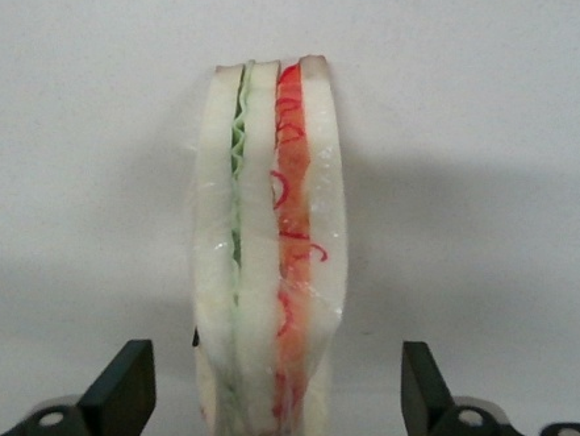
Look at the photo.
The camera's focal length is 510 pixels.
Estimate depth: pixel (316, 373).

roughly 15 cm

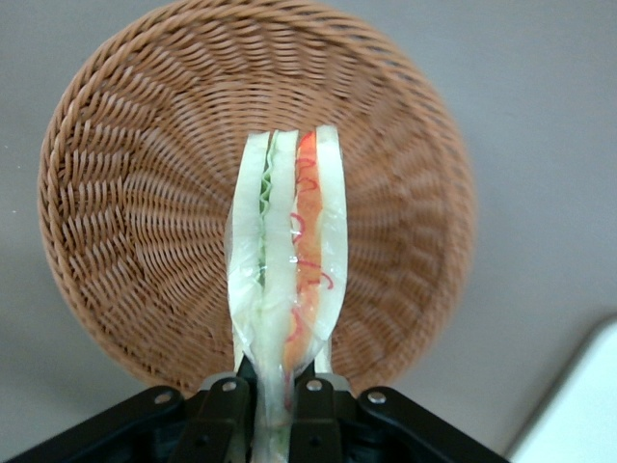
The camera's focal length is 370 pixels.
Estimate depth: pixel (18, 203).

roughly 31 cm

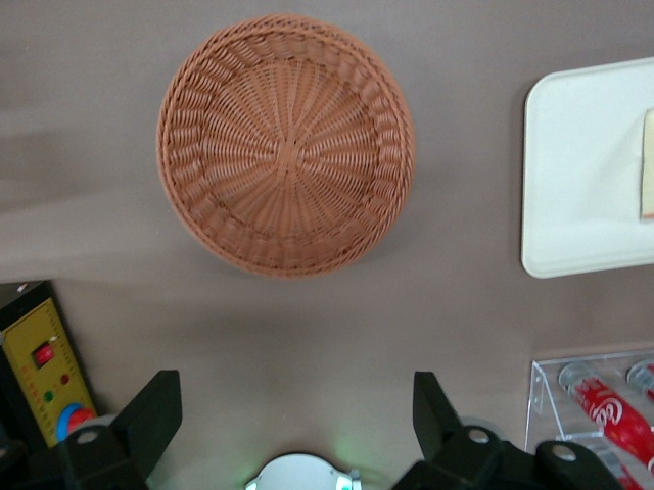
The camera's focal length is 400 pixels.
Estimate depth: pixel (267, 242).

roughly 52 cm

